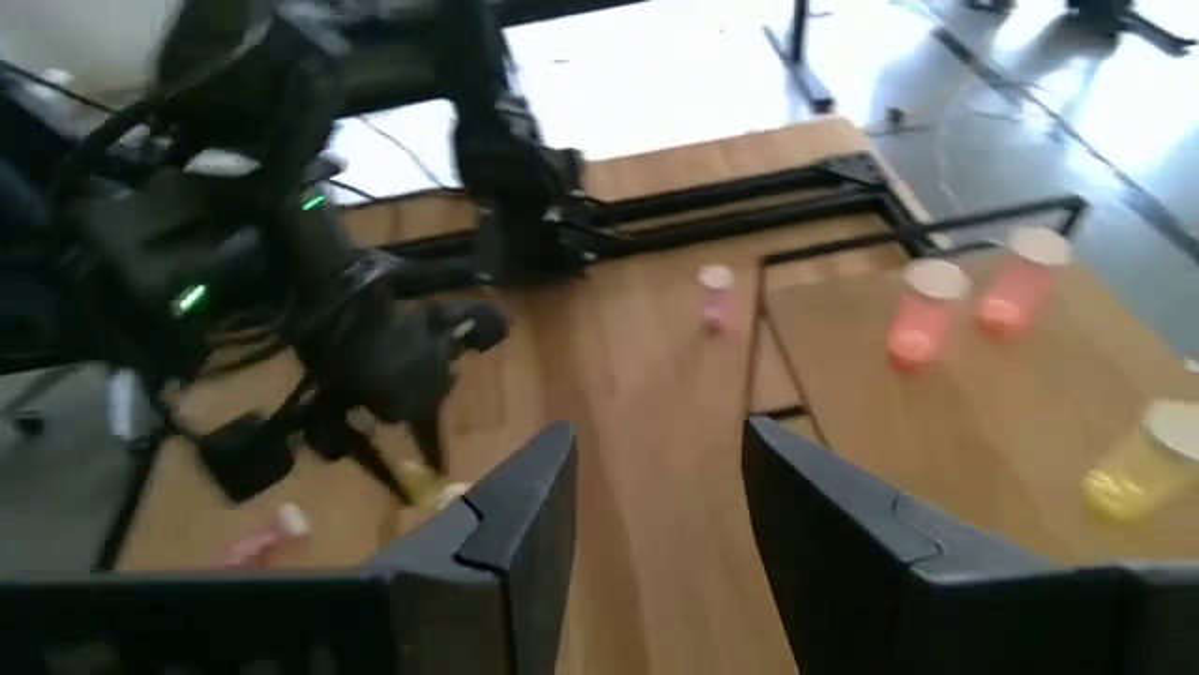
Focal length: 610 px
- Could you tell me the width of the pink bottle at (1038, 246), in inches?
- Measured across, the pink bottle at (1038, 246) comes to 1.1 inches.
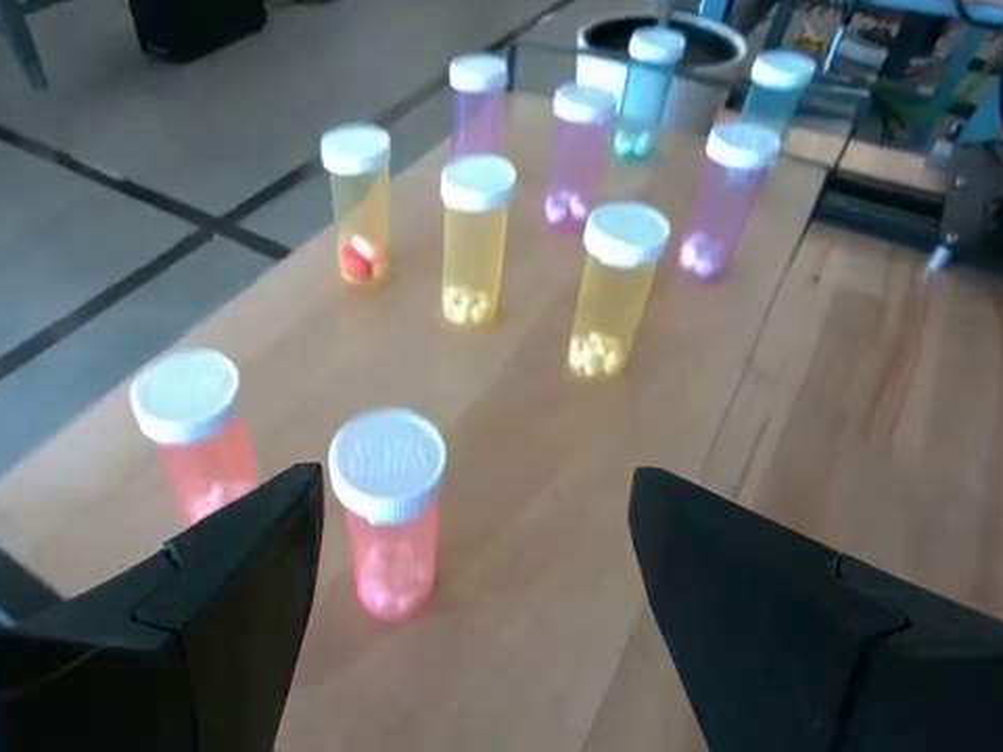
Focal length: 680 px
- Could you tell me the width of the yellow bottle at (625, 237), in inches?
- Measured across, the yellow bottle at (625, 237) comes to 0.9 inches.
